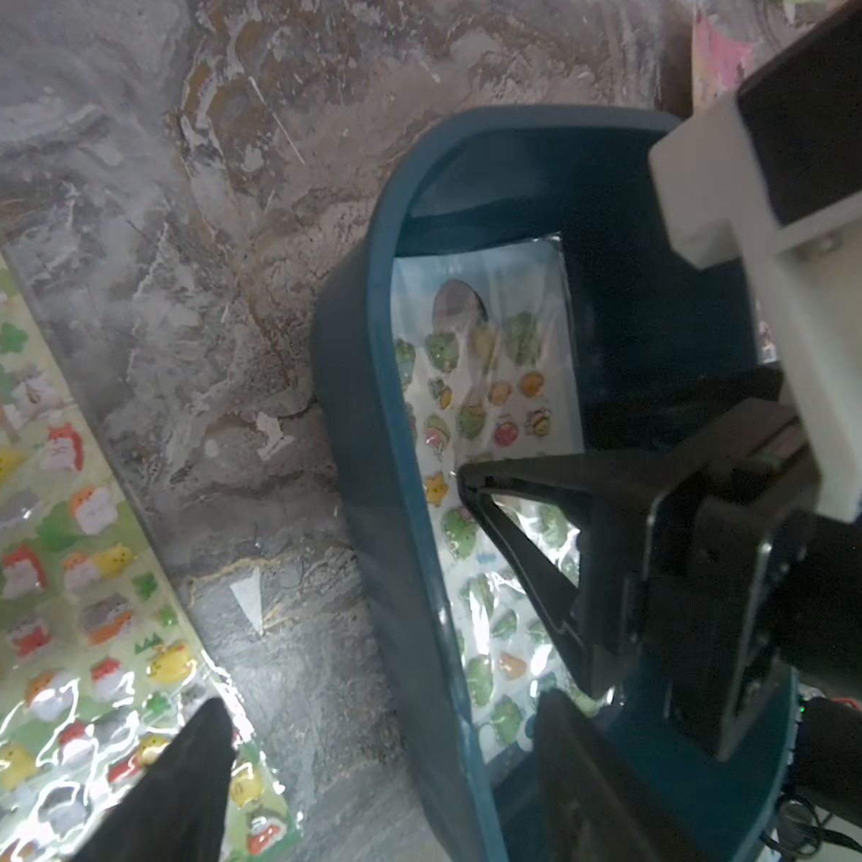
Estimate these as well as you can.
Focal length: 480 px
For the fingertips to be even with the dark teal storage box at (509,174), the arm must advance 10.0 cm.
In this image, the dark teal storage box sits on the gripper's right.
The gripper's vertical error to the dark teal storage box, expressed in its own frame, is 8.9 cm up.
